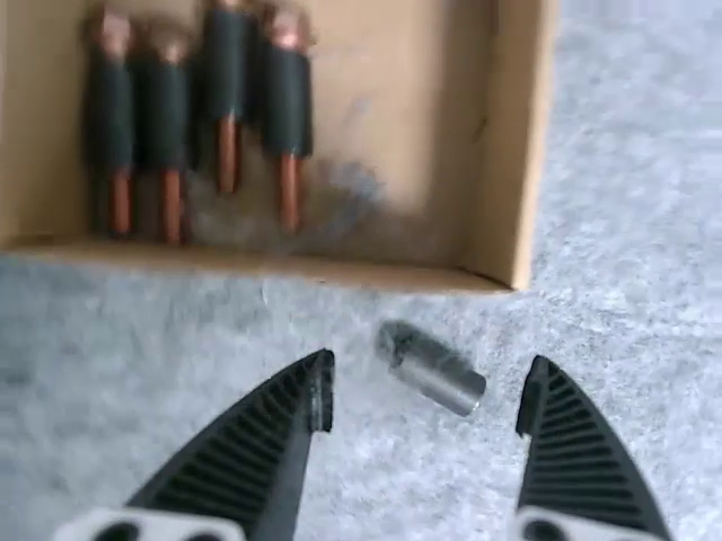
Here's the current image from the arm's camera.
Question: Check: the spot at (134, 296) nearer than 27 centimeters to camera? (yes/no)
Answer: Yes.

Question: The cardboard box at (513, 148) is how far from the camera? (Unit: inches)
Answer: About 6.5 inches.

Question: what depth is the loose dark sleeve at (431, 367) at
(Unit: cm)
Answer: About 18.8 centimeters.

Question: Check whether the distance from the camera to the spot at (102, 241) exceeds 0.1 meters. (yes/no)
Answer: Yes.

